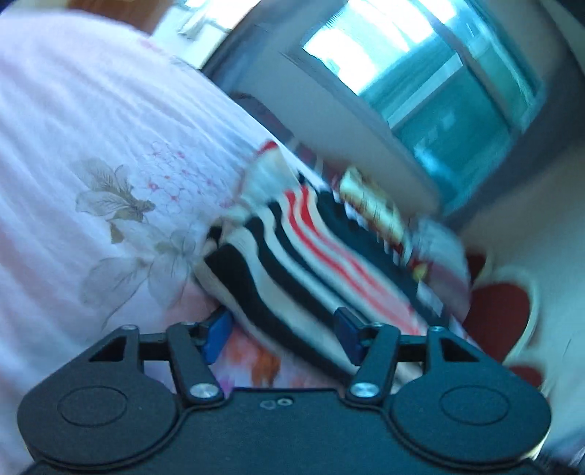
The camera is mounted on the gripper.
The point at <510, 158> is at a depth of 4.6ft.
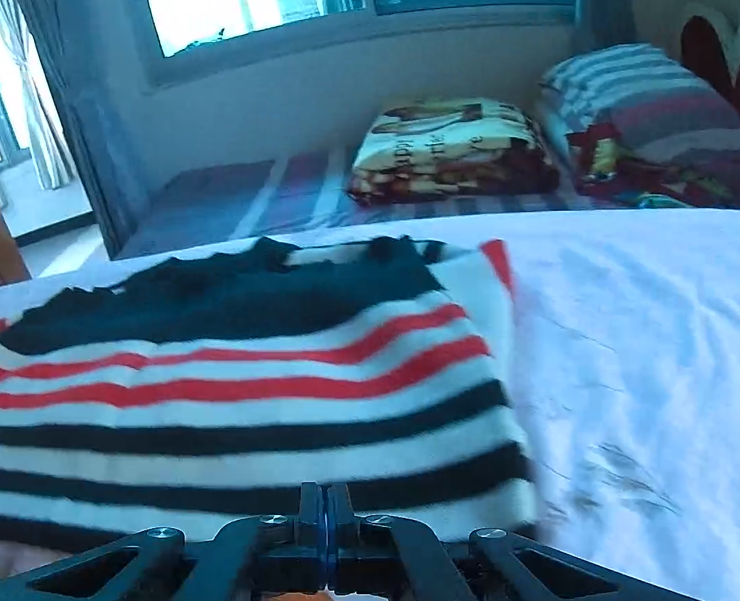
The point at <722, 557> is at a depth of 0.5ft.
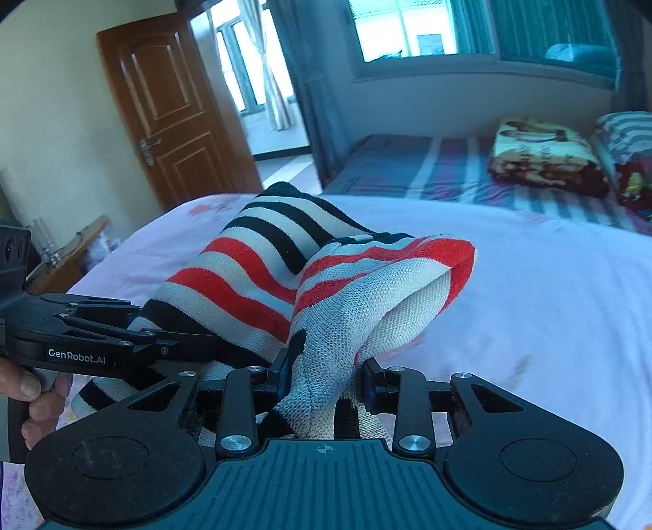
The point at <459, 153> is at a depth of 4.1ft.
